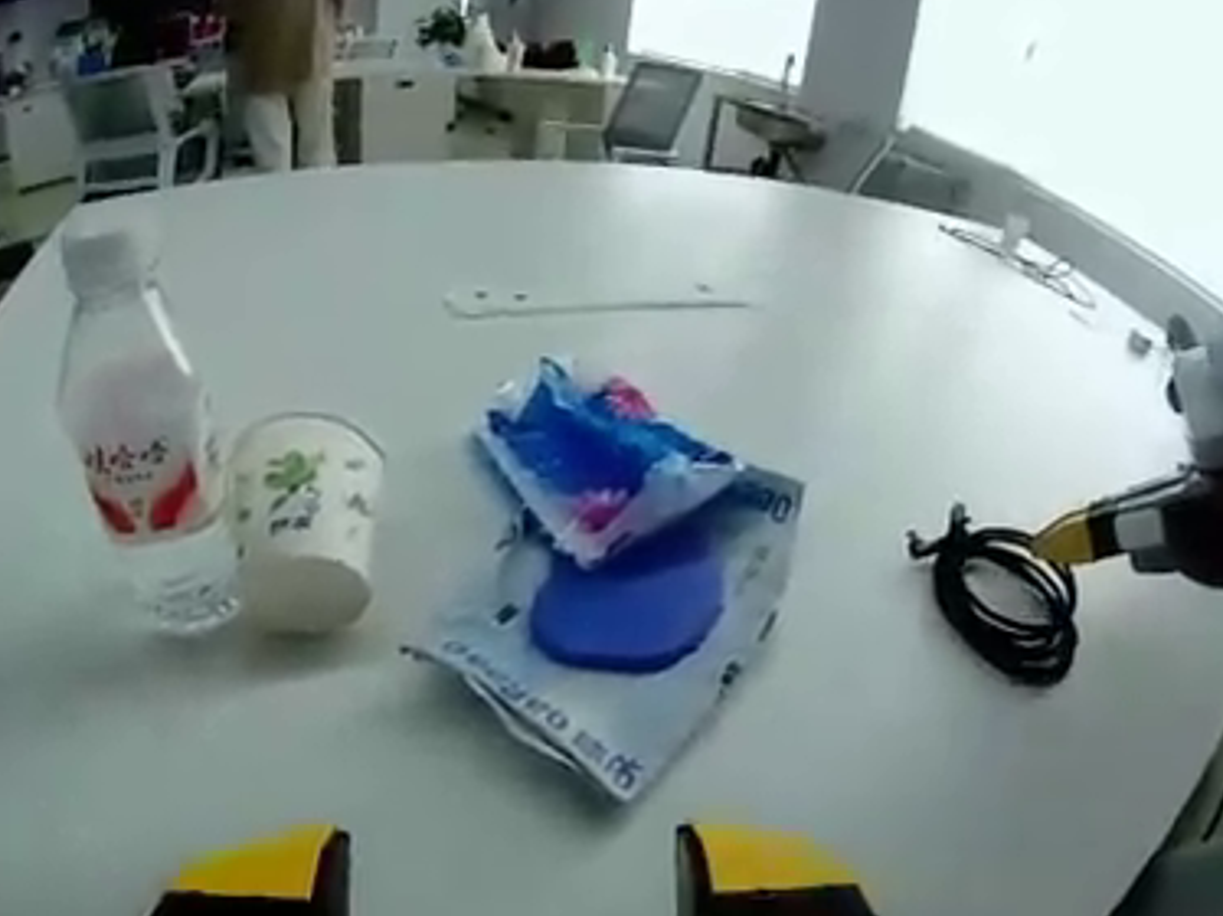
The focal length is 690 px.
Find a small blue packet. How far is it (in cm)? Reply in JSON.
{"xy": [606, 472], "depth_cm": 33.2}
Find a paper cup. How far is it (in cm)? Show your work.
Position in the image: (309, 472)
Edges: (307, 413), (307, 633)
Size in the image = 633 - 413 = 220 px
True size ≈ 9.5 cm
Depth = focal length · true size / size in the image = 690 · 9.5 / 220 = 29.8 cm
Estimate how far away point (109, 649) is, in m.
0.266
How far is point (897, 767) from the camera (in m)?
0.252
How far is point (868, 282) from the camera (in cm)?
75.1
